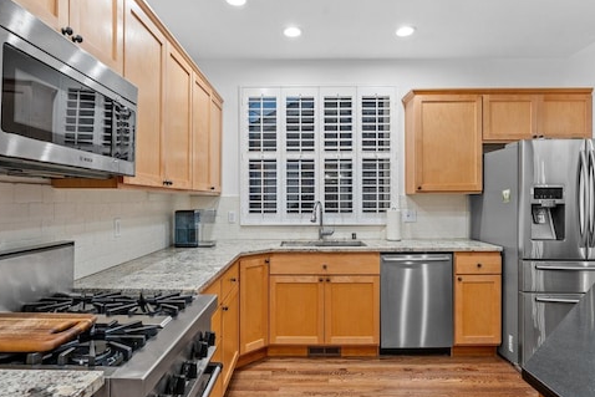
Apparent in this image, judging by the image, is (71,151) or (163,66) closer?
(71,151)

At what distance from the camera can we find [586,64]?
3803 millimetres

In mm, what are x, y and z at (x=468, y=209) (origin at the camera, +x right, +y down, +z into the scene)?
(1657, 107, 4044)

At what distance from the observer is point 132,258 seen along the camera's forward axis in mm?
2724

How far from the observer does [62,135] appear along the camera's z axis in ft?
4.00

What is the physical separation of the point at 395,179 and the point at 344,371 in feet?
6.05

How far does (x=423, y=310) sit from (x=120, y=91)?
2800 millimetres

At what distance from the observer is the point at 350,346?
3433mm

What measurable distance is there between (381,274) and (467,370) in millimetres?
943

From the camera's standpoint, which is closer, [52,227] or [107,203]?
[52,227]

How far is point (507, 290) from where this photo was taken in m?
3.31

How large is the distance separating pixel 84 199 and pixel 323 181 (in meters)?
2.37

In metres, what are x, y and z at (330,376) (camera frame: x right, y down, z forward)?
(0.24, 1.29, 3.05)

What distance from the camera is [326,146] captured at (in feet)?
13.4

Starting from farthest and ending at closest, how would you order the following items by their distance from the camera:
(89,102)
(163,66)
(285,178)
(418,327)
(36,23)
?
(285,178)
(418,327)
(163,66)
(89,102)
(36,23)

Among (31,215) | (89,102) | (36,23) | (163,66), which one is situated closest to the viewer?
(36,23)

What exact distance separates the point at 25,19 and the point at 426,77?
3.66 meters

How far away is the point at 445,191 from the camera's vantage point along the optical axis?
3710 millimetres

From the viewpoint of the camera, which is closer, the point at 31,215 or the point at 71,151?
the point at 71,151

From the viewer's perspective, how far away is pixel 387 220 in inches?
154

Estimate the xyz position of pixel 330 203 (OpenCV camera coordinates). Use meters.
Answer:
(0.32, 0.05, 4.08)

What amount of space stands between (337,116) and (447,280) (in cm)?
181

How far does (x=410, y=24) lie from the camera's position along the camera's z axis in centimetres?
326
